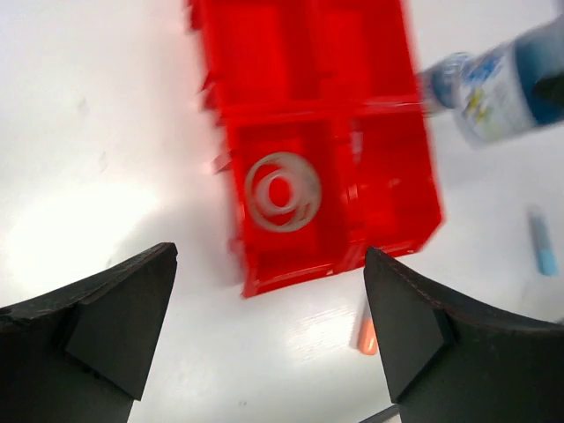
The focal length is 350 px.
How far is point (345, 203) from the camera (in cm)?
35.6
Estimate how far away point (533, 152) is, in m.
0.58
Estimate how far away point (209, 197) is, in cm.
38.2
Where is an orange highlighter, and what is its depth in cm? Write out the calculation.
Position in the image: (367, 337)
Endpoints: (367, 305), (367, 354)
Size in pixels = 354 - 305 = 49 px
Real size: about 6.0 cm
Distance = focal length * real size / size in pixels = 350 * 6.0 / 49 = 42.9 cm
